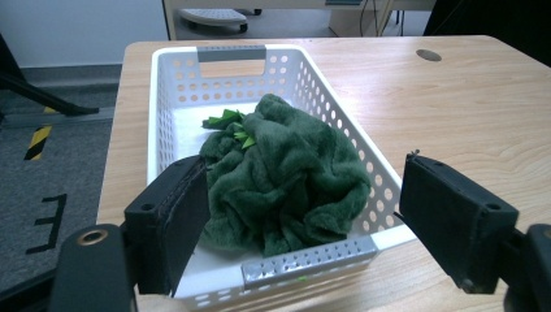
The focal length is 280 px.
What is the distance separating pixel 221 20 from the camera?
174.4cm

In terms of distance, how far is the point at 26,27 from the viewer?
1.12m

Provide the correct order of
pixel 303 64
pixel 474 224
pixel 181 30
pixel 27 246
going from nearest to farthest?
pixel 474 224, pixel 303 64, pixel 27 246, pixel 181 30

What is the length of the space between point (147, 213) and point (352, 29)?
1.84 meters

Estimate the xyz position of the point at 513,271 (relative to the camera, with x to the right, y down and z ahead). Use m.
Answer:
(0.054, 0.026, 0.063)

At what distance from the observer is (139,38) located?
4.225ft

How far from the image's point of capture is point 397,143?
351 mm

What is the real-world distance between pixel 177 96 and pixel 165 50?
55 millimetres

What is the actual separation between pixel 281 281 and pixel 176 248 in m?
0.10

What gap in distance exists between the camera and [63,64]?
1255mm

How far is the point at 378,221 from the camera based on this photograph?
227 mm

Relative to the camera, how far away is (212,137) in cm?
27.5

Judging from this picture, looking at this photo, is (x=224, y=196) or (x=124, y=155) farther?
(x=124, y=155)

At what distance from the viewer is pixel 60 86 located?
50.35 inches

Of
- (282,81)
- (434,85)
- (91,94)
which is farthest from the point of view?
(91,94)

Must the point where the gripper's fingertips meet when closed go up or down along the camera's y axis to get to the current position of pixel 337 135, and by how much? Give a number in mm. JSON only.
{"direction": "up", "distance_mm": 24}

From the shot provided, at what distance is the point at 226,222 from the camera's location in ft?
0.66

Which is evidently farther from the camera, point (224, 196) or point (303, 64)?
point (303, 64)

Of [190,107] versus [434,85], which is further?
[434,85]

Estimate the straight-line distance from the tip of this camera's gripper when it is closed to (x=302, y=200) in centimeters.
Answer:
10.4

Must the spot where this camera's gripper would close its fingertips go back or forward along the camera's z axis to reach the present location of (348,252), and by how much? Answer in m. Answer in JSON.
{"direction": "forward", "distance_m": 0.049}

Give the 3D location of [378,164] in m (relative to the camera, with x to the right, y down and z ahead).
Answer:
(0.080, 0.006, 0.219)

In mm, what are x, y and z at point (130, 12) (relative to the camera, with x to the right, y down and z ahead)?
(-624, -619, 1203)

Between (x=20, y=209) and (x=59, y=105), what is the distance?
1.410ft

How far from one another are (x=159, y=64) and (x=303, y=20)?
1973 mm

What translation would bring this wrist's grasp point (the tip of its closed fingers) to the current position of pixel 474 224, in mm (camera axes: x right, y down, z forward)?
(39, 9, -46)

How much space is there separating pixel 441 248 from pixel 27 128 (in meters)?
1.43
